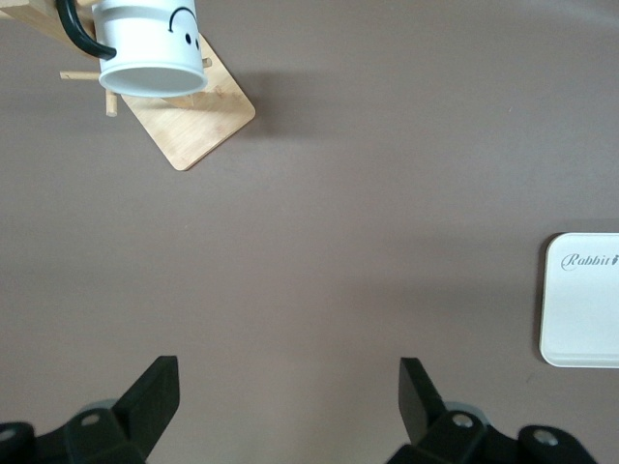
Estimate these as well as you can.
Compared with the fingertips, the cup at (147, 50) sits off to the side by 13 cm left.
In the pointing direction, the distance still to close between the jaws and the cup at (147, 50) is 16 cm.
Aligning the fingers with the cup at (147, 50), as seen in the wrist camera, takes a vertical move of 20 cm up.
